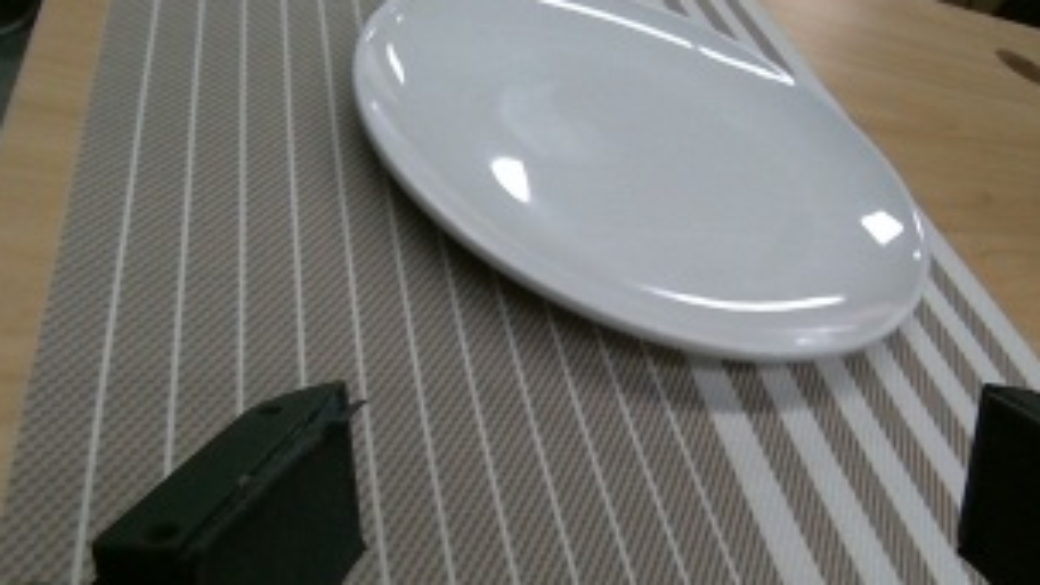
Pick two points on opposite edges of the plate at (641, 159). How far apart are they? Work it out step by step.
True size ≈ 19.1 cm
Edges: (366, 31), (914, 305)
Apparent size = √((914 - 366)² + (305 - 31)²) = 613 px
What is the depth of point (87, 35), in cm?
21.5
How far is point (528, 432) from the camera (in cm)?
17.6
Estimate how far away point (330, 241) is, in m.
0.195
